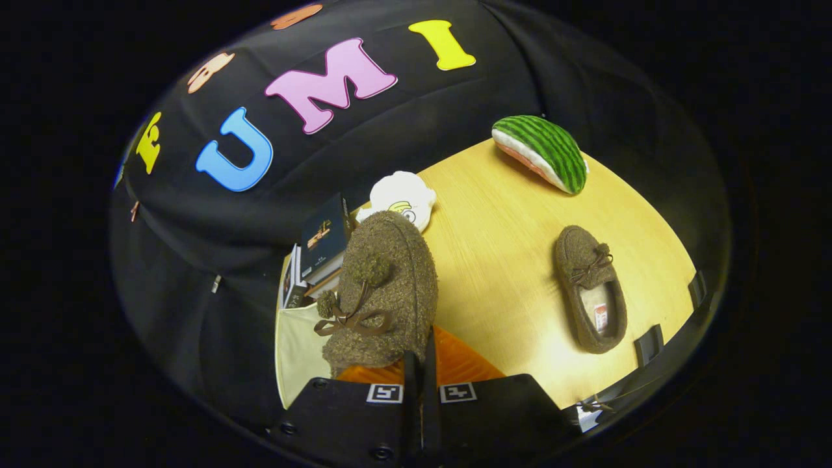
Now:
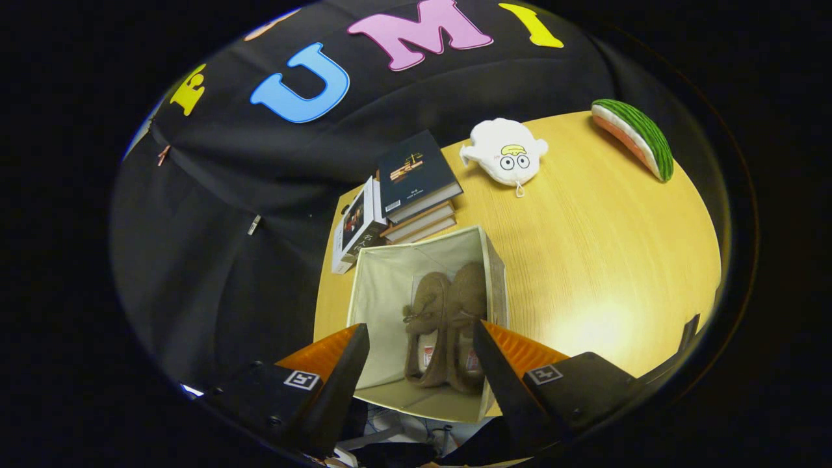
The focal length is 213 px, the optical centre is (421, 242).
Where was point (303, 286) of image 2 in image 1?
[266, 338]
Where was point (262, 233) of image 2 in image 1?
[224, 291]
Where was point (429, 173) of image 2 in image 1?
[332, 241]
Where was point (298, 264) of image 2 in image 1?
[258, 319]
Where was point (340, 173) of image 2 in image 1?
[279, 236]
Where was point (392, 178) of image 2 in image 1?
[309, 246]
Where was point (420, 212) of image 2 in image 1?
[329, 275]
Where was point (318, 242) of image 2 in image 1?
[273, 298]
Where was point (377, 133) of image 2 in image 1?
[303, 198]
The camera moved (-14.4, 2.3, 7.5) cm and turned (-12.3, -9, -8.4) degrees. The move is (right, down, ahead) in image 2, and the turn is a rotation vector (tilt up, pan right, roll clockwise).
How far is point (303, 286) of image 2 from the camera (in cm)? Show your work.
Same point in image 1: (266, 338)
Lens distortion: too large to triangulate
Estimated depth ~ 85.9 cm
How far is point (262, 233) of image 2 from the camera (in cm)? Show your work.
Same point in image 1: (224, 291)
Lens distortion: too large to triangulate
Estimated depth ~ 76.7 cm
